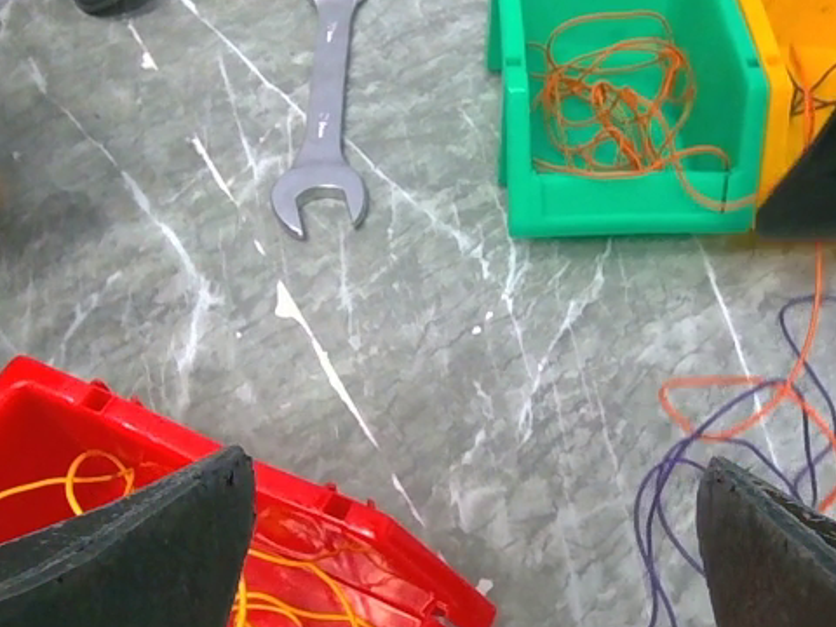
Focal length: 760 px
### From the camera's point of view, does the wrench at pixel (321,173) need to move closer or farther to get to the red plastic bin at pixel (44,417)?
Closer

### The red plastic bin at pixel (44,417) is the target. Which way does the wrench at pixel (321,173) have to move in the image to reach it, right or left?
Left

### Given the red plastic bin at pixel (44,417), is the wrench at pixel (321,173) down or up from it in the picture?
Up

